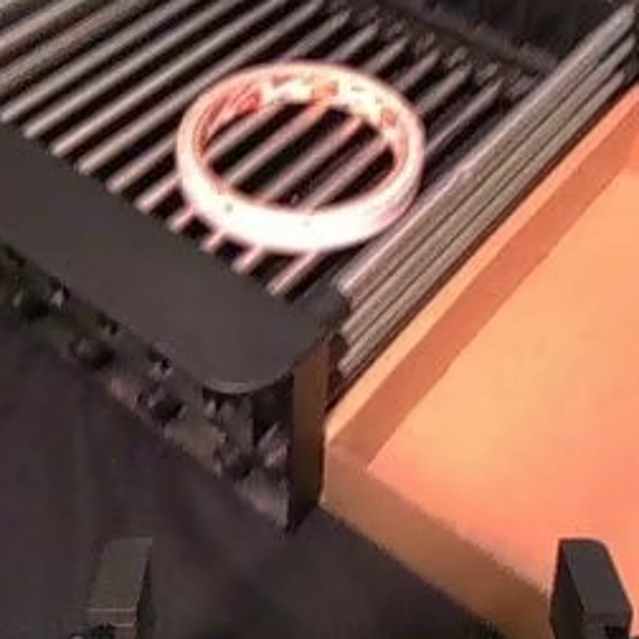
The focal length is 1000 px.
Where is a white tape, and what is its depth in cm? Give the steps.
Pixel: (277, 229)
Opposite edges: (176, 158), (424, 158)
Size in the image = 424 − 176 = 248 px
Physical size ≈ 9.1 cm
Distance from the camera = focal length × physical size ÷ size in the image = 1000 × 9.1 ÷ 248 = 36.7 cm
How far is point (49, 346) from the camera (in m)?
0.34
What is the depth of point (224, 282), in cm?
24.7
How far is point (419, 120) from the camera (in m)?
0.41
